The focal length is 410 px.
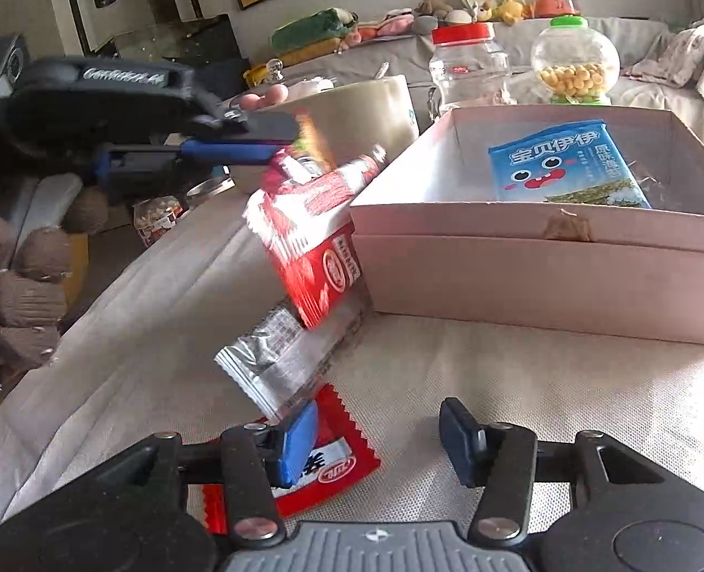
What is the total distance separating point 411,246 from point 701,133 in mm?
1565

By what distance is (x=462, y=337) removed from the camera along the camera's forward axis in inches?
7.91

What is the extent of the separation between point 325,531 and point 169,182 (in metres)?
0.216

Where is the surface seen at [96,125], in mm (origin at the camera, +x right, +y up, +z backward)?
(-113, 72, -145)

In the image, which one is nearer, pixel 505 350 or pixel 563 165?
pixel 505 350

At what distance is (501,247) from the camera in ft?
0.581

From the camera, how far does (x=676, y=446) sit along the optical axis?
112mm

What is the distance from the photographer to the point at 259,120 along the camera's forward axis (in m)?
0.186

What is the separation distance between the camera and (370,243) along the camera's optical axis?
0.696 feet

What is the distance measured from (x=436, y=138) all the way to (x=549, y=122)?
0.100 m

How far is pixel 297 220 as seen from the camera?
0.605 feet

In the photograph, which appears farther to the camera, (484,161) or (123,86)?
(484,161)

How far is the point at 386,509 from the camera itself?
5.30 inches

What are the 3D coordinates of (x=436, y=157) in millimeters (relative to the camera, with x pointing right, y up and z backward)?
(63, 99, -298)

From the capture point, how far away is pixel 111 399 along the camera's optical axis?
0.239 m

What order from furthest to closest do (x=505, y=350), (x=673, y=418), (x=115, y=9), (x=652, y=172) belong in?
(x=115, y=9), (x=652, y=172), (x=505, y=350), (x=673, y=418)

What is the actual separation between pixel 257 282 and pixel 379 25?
214.1 centimetres

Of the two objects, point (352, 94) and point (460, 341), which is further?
point (352, 94)

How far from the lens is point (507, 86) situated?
353mm

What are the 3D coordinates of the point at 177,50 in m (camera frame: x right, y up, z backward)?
(-1.047, 1.397, -1.983)

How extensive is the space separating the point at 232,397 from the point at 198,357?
56mm

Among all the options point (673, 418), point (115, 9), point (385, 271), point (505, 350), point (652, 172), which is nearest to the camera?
point (673, 418)

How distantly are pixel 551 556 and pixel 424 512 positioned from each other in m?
0.096
